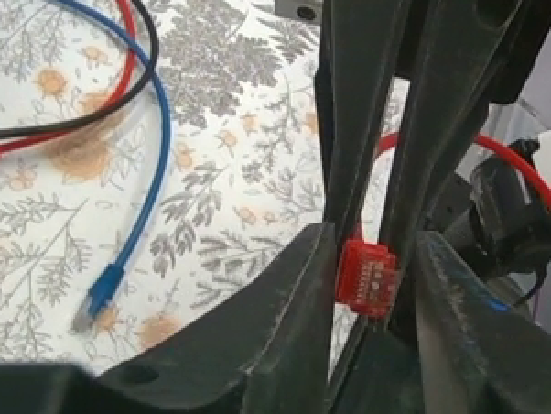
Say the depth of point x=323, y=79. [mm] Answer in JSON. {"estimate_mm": 211}
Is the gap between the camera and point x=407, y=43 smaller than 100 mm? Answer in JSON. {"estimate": false}
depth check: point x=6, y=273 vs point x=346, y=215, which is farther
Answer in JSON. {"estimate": "point x=6, y=273"}
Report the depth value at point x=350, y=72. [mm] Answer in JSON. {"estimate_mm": 160}
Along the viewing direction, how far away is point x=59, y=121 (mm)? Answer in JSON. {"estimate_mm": 513}
